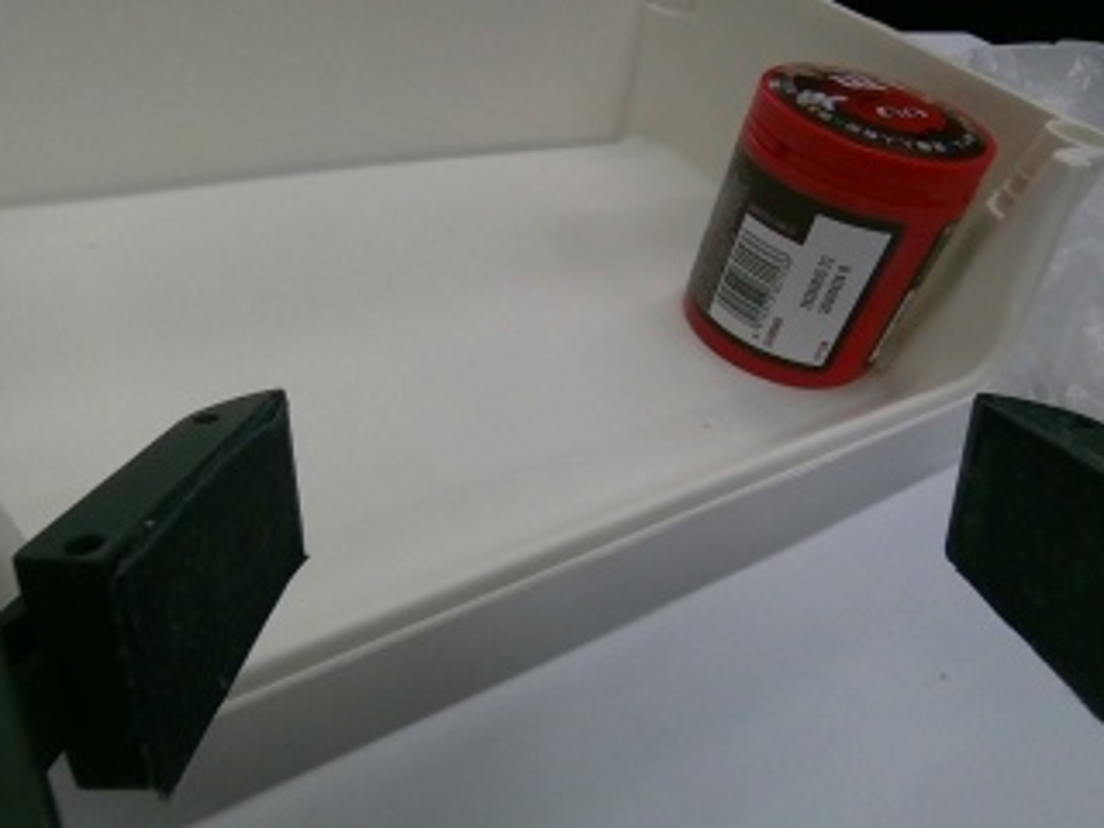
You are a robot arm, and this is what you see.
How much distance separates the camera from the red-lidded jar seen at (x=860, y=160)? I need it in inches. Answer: 7.1
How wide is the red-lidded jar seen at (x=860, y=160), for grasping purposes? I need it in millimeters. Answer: 59
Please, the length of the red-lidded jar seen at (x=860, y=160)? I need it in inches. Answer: 3.4
